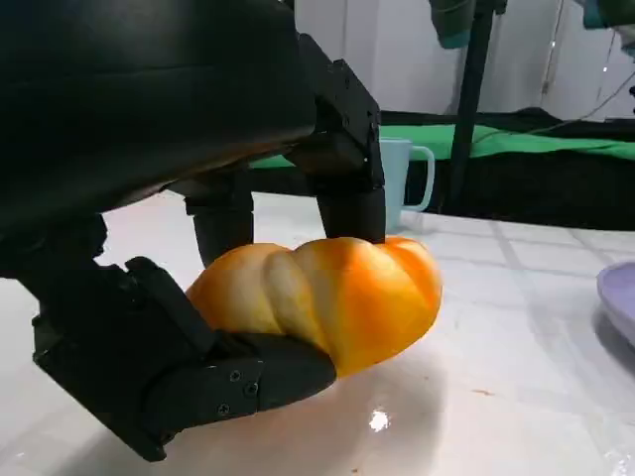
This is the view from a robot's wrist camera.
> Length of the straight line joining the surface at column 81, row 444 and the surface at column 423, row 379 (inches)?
5.6 inches
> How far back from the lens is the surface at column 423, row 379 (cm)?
18.6 centimetres
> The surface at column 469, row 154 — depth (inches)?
20.7 inches
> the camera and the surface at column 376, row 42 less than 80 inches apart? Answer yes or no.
yes
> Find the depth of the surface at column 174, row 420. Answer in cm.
8.5 centimetres
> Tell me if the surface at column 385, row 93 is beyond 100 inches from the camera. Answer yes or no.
no
